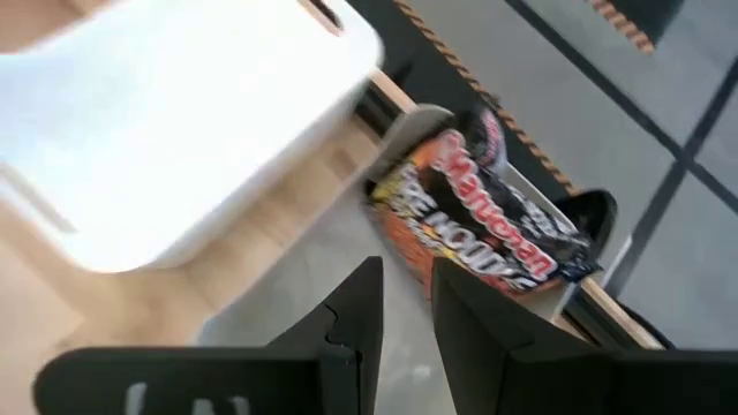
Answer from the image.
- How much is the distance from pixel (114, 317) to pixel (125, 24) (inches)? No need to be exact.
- 7 inches
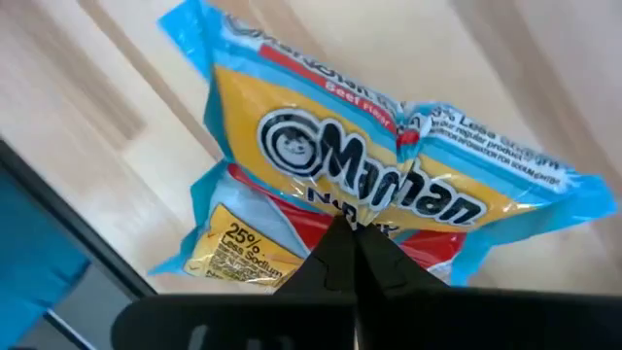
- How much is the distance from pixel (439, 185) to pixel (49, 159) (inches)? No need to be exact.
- 8 inches
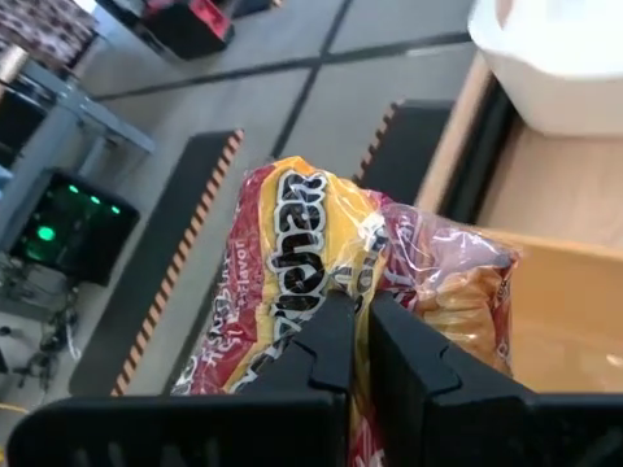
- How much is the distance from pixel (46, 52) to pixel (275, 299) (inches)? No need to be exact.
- 197 inches
